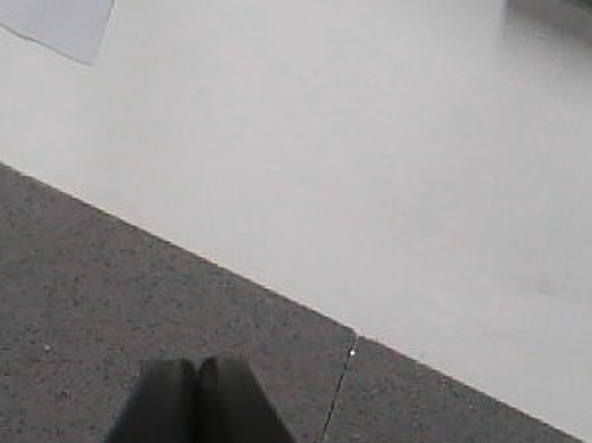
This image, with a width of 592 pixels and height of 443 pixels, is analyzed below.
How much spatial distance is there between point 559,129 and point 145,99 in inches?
10.53

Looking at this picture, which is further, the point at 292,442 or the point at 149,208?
the point at 149,208

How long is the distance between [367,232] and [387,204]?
27 mm

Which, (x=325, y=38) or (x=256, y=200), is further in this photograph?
(x=256, y=200)

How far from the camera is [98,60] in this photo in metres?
0.655

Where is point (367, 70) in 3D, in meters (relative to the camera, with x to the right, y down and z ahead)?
(0.044, -0.094, 0.613)

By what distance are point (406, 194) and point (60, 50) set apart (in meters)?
0.254

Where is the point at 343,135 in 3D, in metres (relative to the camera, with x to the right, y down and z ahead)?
(0.031, -0.056, 0.641)

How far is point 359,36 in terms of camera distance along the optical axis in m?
0.603

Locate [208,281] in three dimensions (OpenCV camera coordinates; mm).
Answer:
(-62, 44, 696)

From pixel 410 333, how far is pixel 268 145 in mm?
172

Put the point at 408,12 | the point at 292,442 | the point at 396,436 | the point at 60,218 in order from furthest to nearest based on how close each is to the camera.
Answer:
the point at 60,218
the point at 396,436
the point at 408,12
the point at 292,442

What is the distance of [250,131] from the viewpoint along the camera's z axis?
657mm

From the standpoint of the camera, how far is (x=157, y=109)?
2.187 feet

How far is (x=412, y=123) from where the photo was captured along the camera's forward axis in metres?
0.625

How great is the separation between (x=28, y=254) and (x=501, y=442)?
0.342 m

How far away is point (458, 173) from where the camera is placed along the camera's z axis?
636 mm

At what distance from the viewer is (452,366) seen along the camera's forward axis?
28.14 inches

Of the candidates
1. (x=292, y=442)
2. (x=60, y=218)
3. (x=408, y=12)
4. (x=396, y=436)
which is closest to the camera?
(x=292, y=442)

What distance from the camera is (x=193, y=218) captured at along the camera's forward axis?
27.84 inches

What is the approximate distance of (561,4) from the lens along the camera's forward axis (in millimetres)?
564

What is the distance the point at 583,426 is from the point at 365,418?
0.166m

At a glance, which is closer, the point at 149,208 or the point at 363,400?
the point at 363,400
